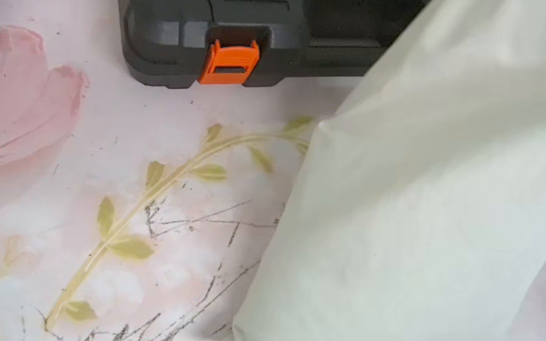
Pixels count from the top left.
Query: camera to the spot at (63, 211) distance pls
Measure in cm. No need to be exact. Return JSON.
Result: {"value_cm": 29}
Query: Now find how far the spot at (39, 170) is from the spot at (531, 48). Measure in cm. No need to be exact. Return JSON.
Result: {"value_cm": 29}
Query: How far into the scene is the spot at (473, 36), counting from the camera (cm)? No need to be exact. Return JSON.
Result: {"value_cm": 22}
